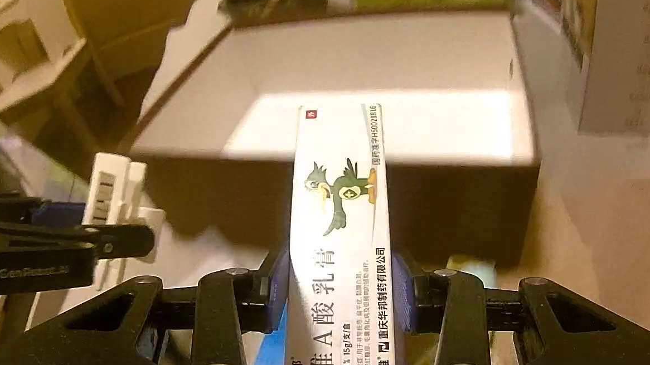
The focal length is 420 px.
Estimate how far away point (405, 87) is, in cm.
50.4
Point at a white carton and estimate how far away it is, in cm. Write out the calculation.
Pixel: (339, 285)
Edge pixels: (290, 235), (389, 235)
Apparent size = 389 - 290 = 99 px
Actual size ~ 3.3 cm
Depth = focal length * actual size / apparent size = 420 * 3.3 / 99 = 14.0 cm
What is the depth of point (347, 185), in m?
0.148
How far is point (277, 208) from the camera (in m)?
0.321
